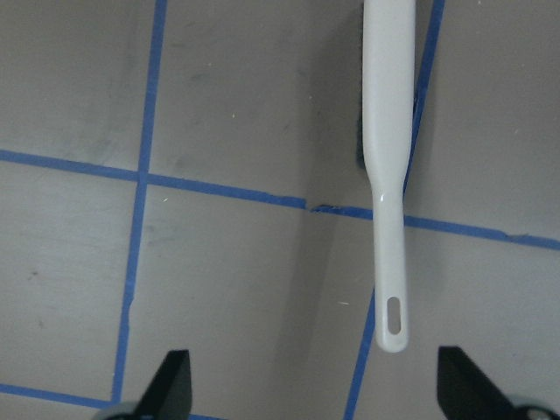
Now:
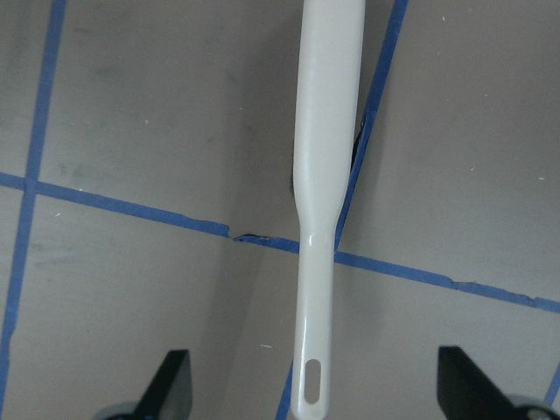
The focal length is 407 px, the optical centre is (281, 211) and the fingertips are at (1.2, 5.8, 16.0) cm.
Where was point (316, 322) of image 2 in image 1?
[393, 266]
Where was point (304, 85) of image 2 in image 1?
[368, 69]
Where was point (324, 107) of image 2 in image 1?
[387, 85]
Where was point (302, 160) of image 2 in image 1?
[370, 131]
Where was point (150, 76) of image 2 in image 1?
[234, 77]
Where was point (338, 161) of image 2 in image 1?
[401, 129]
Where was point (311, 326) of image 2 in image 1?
[388, 270]
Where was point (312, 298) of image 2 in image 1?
[390, 245]
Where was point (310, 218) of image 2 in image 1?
[380, 179]
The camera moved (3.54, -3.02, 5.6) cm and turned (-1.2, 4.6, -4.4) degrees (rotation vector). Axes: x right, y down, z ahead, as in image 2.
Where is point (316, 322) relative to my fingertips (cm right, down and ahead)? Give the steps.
In image 1: (393, 266)
Lens distortion: small
With the camera's turn undone = (393, 266) rotated by (1.2, -4.6, 4.4) degrees = (354, 263)
Shift in y = 263 - 322 = -59 px
Pixels from centre = 263 - 211 = 52 px
Depth = (focal length * move down - pixels from centre * move ahead) / shift = (407 * (-3.02) - 52 * 5.6) / (-59) = (-1229.14 - 291.2) / (-59) = -1520.34 / (-59) = 25.8 cm
Right of the camera = (x - centre x) * depth / focal length = (316 - 281) * 25.8 / 407 = 2.2 cm
Down from the camera = (y - centre y) * depth / focal length = (322 - 211) * 25.8 / 407 = 7.0 cm
Offset = (right, down, depth) - fingertips = (2.2, 7.0, 25.8) - (1.2, 5.8, 16.0) = (1.0, 1.2, 9.8) cm
Would closing now pinch that exact spot? no
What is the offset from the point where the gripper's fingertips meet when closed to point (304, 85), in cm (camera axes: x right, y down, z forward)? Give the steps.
In image 1: (368, 69)
Lens distortion: small
With the camera's turn undone = (368, 69) rotated by (1.2, -4.6, 4.4) degrees = (346, 67)
Shift in x = 346 - 304 = 42 px
Pixels from centre = 346 - 281 = 65 px
Depth = (focal length * move right - pixels from centre * move ahead) / shift = (407 * 3.54 - 65 * 5.6) / 42 = (1440.78 - 364) / 42 = 1076.78 / 42 = 25.6 cm
Right of the camera = (x - centre x) * depth / focal length = (304 - 281) * 25.6 / 407 = 1.4 cm
Down from the camera = (y - centre y) * depth / focal length = (85 - 211) * 25.6 / 407 = -7.9 cm
Offset = (right, down, depth) - fingertips = (1.4, -7.9, 25.6) - (1.2, 5.8, 16.0) = (0.2, -13.7, 9.6) cm
Would closing now pinch that exact spot? no
